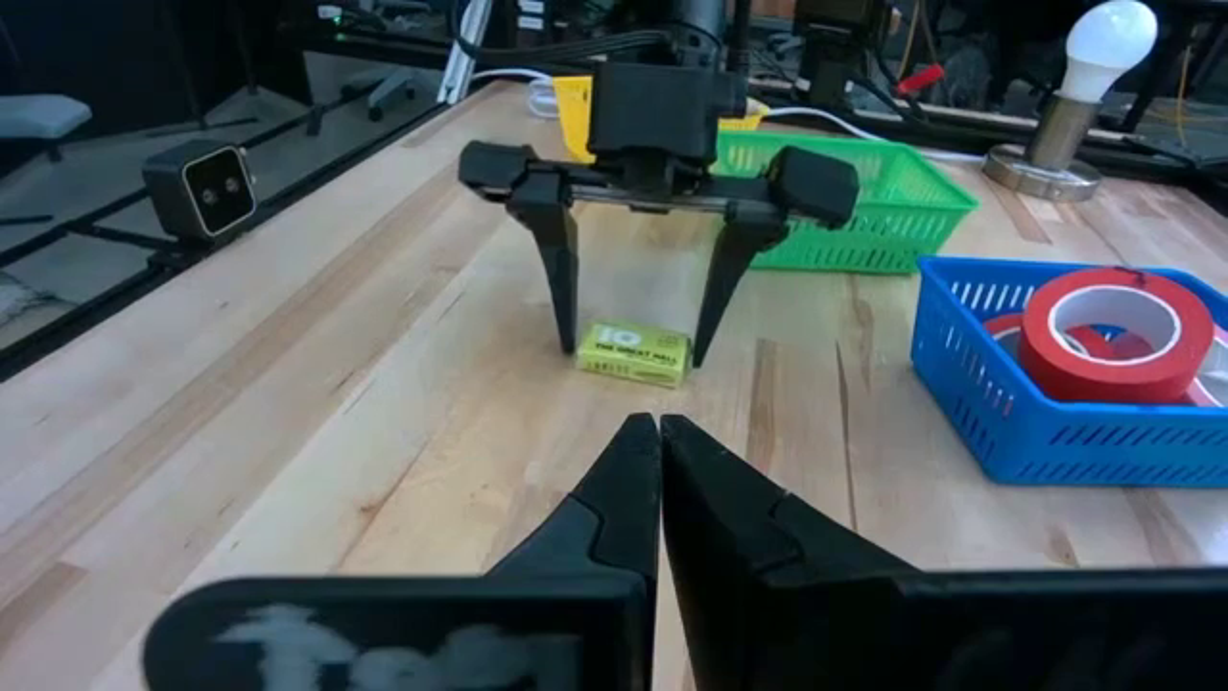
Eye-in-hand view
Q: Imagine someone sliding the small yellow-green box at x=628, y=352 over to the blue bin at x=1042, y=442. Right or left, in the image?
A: Right.
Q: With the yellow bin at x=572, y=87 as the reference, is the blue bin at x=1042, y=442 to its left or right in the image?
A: Right.
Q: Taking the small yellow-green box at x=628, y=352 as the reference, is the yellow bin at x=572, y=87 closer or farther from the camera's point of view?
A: Farther.
